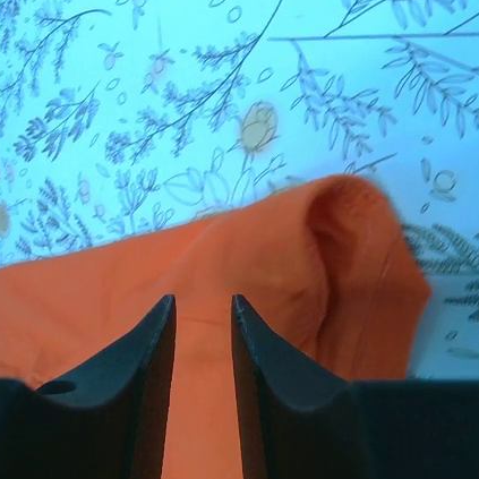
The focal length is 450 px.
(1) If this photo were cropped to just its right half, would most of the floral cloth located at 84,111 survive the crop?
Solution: No
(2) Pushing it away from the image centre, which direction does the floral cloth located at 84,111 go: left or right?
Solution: Left
